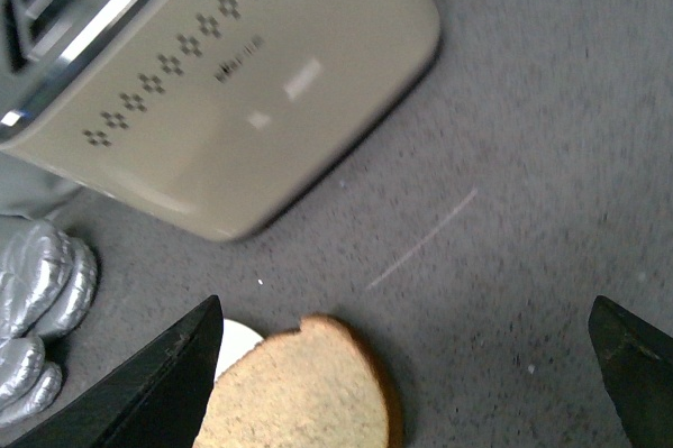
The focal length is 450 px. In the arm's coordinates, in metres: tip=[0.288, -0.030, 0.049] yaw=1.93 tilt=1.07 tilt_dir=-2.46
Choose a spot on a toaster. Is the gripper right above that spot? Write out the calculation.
Toaster: at (188, 73)
Going straight down, the gripper lands at: (533, 376)
Offset right in the image ≈ -0.118 m
Offset up in the image ≈ 0.134 m
Image right, in the arm's axes = (cos(yaw), sin(yaw)) = (cos(1.93), sin(1.93)) = (-0.352, 0.936)
Image up, in the arm's axes = (-sin(yaw), cos(yaw)) = (-0.936, -0.352)
Move = offset right × image right + offset up × image up = -0.118 × (-0.352, 0.936) + 0.134 × (-0.936, -0.352) = (-0.084, -0.158) m
New position = tip + move = (0.288, -0.030) + (-0.084, -0.158) = (0.204, -0.188) m
Distance to move = √((-0.084)² + (-0.158)²) = 0.179 m
Lined up (within 0.02 m)? 0.179 ≥ 0.02, so no
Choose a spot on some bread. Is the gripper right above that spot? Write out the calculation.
Bread: at (308, 403)
Going straight down, the gripper lands at: (533, 376)
Offset right in the image ≈ -0.113 m
Offset up in the image ≈ -0.013 m
Image right, in the arm's axes = (cos(yaw), sin(yaw)) = (cos(1.93), sin(1.93)) = (-0.352, 0.936)
Image up, in the arm's axes = (-sin(yaw), cos(yaw)) = (-0.936, -0.352)
Move = offset right × image right + offset up × image up = -0.113 × (-0.352, 0.936) + (-0.013) × (-0.936, -0.352) = (0.052, -0.101) m
New position = tip + move = (0.288, -0.030) + (0.052, -0.101) = (0.340, -0.131) m
Distance to move = √(0.052² + (-0.101)²) = 0.114 m
Lined up (within 0.02 m)? 0.114 ≥ 0.02, so no
